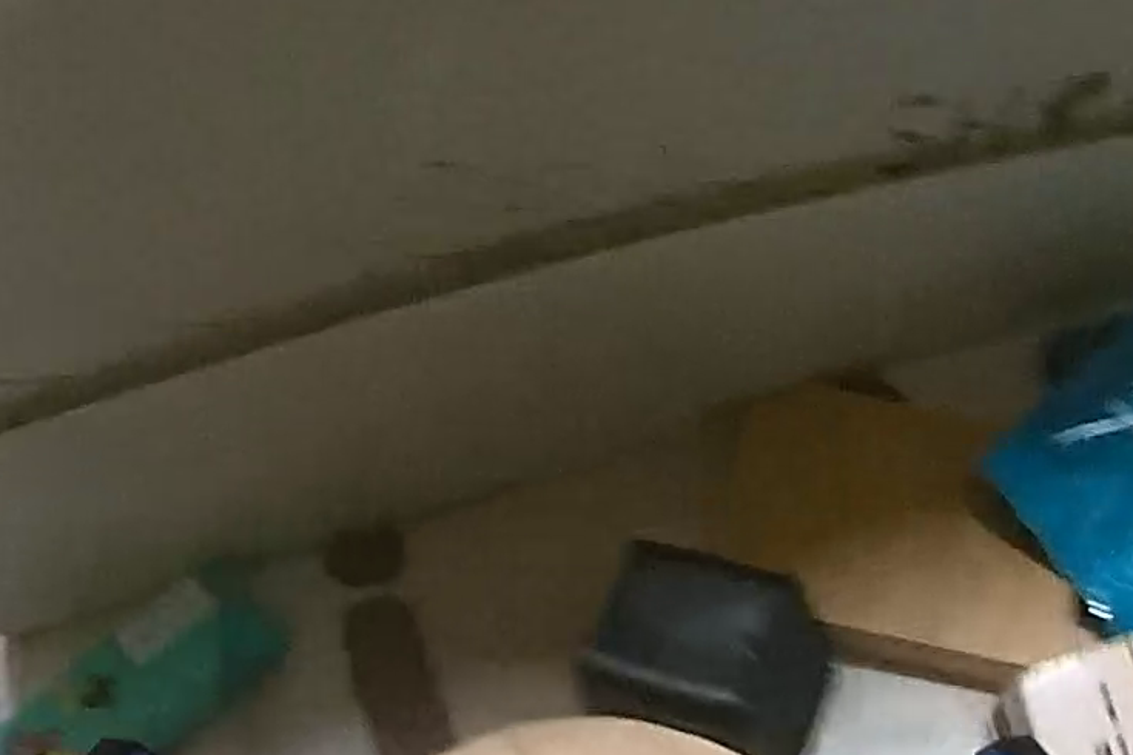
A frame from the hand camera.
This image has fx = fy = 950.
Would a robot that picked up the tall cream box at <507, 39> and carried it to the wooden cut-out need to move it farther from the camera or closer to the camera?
Farther
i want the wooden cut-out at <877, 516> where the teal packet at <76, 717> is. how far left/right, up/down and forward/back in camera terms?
Left 11.6 cm, down 2.9 cm, back 1.1 cm
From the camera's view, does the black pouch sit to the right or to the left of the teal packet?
Right
